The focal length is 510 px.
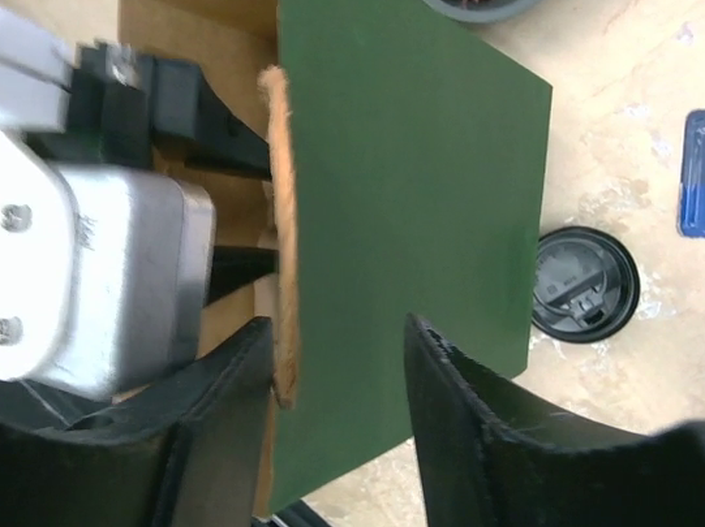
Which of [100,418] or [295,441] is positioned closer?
[100,418]

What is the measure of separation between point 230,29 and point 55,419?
0.430 m

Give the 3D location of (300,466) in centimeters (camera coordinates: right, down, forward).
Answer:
(-2.0, 7.7, 19.3)

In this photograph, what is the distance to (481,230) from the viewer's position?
30.1 cm

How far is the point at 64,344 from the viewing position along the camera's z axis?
0.088m

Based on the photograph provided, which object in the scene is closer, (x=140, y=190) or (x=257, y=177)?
(x=140, y=190)

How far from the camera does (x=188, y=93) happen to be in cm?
14.5

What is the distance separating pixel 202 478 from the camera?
79 millimetres

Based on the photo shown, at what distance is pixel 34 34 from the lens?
7.9 cm

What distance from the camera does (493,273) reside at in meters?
0.322

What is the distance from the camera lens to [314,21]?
0.177 metres

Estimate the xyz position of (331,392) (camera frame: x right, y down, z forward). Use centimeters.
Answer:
(-0.8, 5.1, 20.4)

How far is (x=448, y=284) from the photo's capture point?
27.6 centimetres

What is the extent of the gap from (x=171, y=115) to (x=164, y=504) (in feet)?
0.369

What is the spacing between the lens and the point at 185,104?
0.145 m

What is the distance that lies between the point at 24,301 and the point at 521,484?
0.084m

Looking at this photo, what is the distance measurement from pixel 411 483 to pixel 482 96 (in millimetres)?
349

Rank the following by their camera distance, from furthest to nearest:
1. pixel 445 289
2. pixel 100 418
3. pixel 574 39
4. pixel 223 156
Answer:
pixel 574 39 > pixel 445 289 > pixel 223 156 > pixel 100 418

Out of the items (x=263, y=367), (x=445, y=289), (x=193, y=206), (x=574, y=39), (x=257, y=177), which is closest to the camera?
(x=193, y=206)

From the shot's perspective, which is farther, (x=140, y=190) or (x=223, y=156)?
(x=223, y=156)

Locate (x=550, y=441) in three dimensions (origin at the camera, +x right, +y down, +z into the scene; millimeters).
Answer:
(23, 21, 61)

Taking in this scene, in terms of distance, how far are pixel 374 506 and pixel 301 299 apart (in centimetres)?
36.3

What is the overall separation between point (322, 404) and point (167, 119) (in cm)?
11.9
